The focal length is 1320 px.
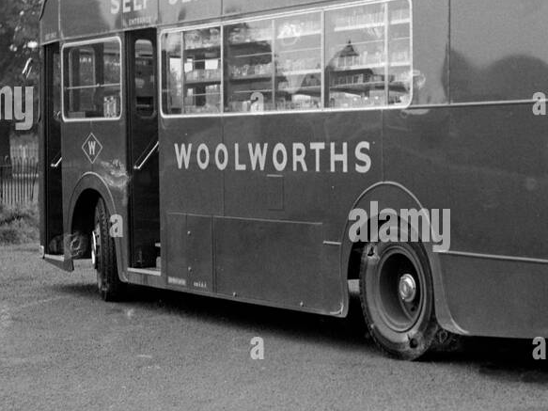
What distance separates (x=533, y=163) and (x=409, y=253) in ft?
4.88

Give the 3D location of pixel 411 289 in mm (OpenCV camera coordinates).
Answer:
(1025, 625, 9850)

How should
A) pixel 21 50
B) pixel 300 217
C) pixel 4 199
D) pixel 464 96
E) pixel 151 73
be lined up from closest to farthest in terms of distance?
pixel 464 96, pixel 300 217, pixel 151 73, pixel 4 199, pixel 21 50

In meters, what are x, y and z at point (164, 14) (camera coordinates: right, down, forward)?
(-1.03, -1.80, 12.79)

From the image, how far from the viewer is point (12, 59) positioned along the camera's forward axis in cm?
4422

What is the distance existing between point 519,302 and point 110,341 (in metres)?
3.91

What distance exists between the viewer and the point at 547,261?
8.46m

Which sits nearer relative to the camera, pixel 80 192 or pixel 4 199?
pixel 80 192

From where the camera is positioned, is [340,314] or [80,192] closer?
[340,314]

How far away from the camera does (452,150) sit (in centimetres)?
925

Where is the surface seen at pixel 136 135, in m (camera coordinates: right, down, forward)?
(-1.38, -0.70, 13.60)

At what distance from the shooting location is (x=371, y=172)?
10093mm

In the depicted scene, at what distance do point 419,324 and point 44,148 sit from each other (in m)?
7.12

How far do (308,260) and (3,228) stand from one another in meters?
12.9

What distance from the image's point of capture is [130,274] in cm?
1367

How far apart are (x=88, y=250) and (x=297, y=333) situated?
4.06 meters

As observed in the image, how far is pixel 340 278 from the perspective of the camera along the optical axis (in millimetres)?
10466

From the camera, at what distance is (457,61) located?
30.2 feet

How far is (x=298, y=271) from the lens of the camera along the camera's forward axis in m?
11.0

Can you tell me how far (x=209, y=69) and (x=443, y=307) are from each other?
3870 mm

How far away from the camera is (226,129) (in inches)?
472

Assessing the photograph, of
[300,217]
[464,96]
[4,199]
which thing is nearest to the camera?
[464,96]

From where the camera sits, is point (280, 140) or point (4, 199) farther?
point (4, 199)
